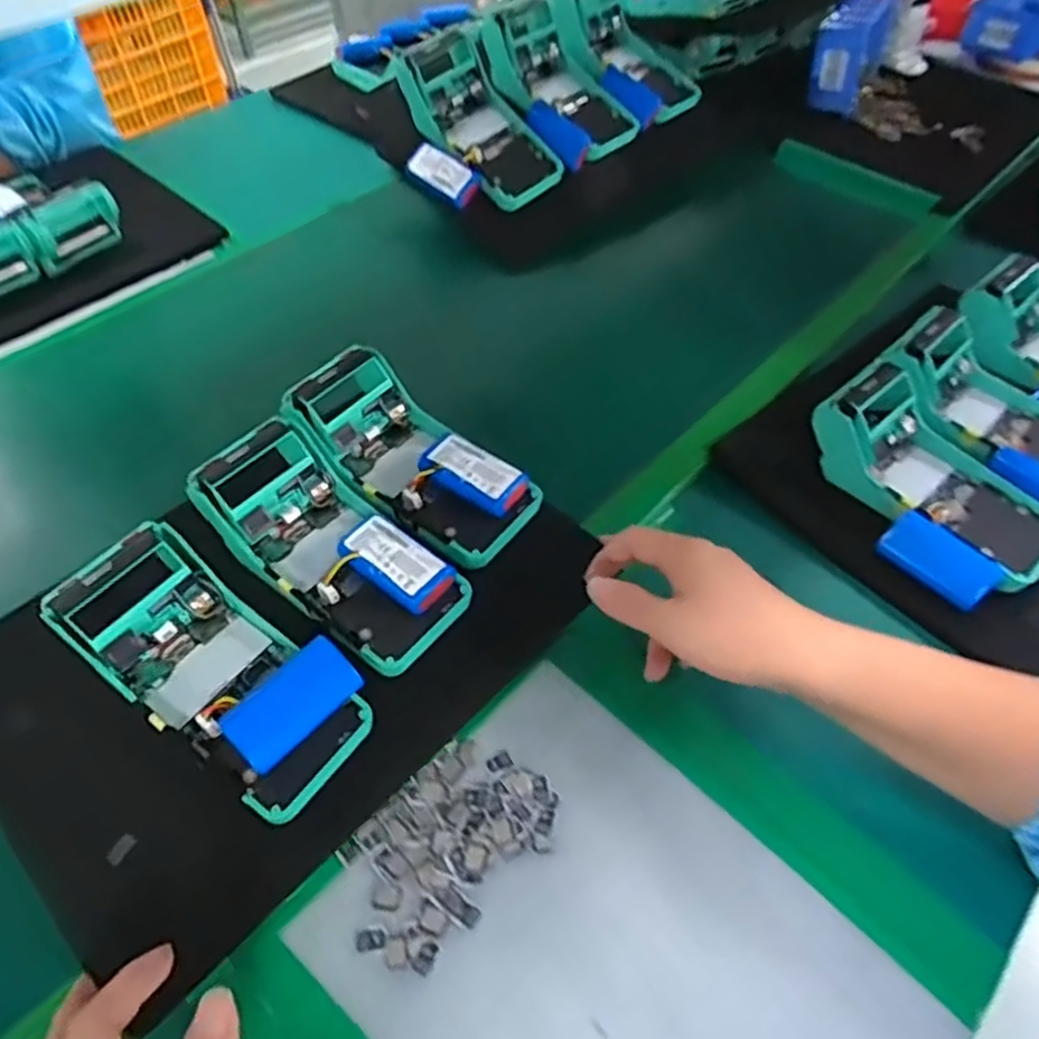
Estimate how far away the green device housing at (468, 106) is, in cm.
70.5
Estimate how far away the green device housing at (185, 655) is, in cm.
39.0
